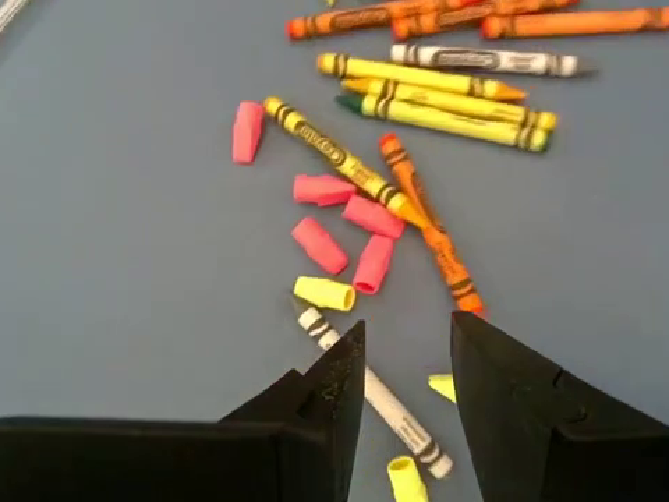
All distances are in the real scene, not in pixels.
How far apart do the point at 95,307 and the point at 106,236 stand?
0.031 meters

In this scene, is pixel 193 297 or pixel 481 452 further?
pixel 193 297

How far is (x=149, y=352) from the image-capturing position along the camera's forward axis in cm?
18.8

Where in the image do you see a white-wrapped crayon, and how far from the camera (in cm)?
(385, 405), 16.5 cm

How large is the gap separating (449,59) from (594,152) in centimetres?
7.3

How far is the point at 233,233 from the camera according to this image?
195 millimetres

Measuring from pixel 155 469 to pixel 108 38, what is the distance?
0.818 ft

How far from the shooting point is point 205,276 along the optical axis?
0.192 meters

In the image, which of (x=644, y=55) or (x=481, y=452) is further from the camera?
(x=644, y=55)

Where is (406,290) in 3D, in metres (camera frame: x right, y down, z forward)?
(0.029, 0.016, 0.179)

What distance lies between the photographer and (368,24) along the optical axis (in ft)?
0.681

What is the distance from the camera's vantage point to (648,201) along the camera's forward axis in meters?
0.175

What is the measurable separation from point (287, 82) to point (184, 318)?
0.376ft

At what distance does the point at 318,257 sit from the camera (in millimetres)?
181

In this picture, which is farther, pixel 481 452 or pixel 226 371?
pixel 226 371

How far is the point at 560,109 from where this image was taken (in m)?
0.189

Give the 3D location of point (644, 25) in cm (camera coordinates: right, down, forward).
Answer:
(13.4, -9.7, 18.8)

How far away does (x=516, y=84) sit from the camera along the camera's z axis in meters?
0.194
